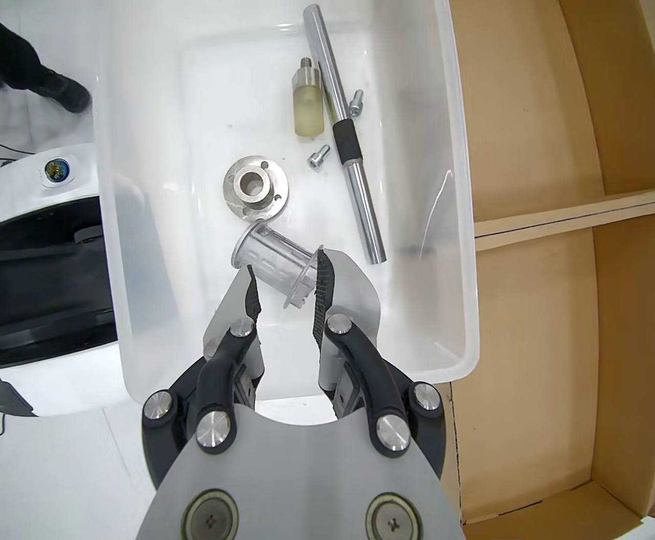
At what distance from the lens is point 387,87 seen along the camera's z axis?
22.3 cm

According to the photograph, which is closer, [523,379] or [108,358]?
[523,379]

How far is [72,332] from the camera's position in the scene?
528 millimetres

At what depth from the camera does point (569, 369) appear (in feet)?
0.80

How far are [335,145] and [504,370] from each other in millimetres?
286

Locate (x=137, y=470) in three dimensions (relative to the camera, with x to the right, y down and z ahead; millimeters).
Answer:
(-659, 827, 837)

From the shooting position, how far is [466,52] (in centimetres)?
22.8

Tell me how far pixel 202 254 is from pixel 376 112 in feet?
0.69

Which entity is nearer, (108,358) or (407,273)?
(407,273)

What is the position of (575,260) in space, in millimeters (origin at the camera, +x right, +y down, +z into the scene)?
(278, 11, 238)

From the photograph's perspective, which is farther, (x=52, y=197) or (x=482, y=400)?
(x=52, y=197)

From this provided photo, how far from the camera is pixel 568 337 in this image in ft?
0.79

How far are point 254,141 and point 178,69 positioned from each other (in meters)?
0.10

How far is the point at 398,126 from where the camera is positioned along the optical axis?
22.1cm

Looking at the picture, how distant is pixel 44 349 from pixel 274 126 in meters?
0.68

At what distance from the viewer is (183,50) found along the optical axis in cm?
22.1

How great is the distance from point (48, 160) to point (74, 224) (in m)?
0.15

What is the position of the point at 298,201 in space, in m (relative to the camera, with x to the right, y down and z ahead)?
(-0.016, -0.046, 0.231)

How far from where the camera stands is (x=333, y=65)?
21.9cm

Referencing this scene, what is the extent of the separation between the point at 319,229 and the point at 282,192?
47 millimetres

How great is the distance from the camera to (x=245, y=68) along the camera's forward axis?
0.737 ft
